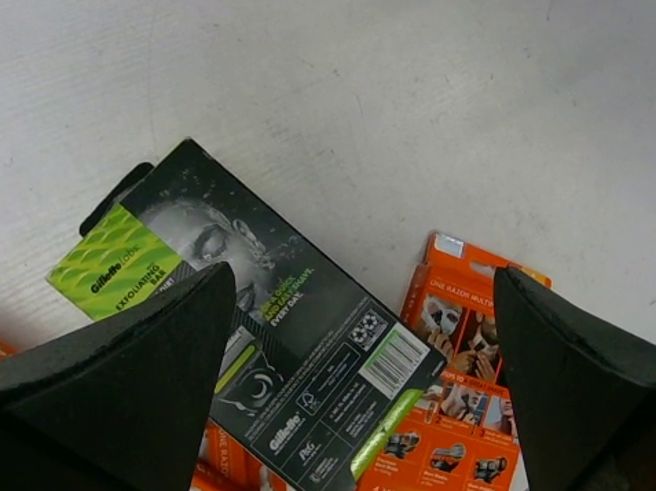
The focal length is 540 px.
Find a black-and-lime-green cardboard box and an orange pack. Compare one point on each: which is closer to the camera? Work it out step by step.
Black-and-lime-green cardboard box: pixel (323, 372), depth ≈ 26.9 cm
Orange pack: pixel (443, 473), depth ≈ 33.1 cm
Compare the depths: 26.9 < 33.1
Closer: black-and-lime-green cardboard box
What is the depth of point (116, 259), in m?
0.261
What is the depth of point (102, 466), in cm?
7.9
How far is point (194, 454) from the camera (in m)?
0.118
